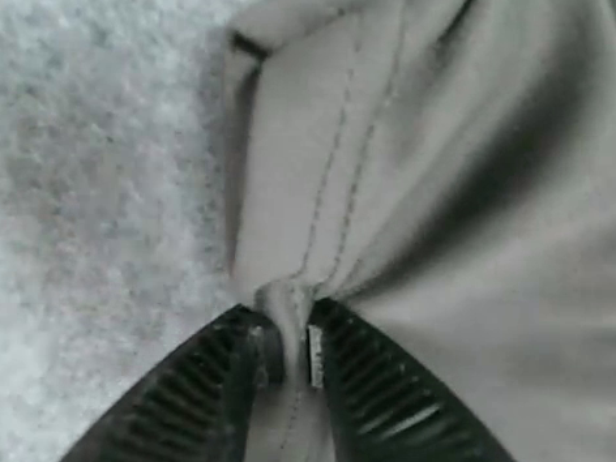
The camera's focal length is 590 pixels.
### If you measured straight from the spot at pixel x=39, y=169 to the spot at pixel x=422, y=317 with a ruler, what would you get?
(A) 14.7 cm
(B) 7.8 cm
(B)

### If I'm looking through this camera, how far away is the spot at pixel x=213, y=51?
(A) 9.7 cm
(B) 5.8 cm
(A)

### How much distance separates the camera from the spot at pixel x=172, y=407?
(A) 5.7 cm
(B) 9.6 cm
(B)

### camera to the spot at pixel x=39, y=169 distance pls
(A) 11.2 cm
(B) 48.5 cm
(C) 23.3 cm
(A)

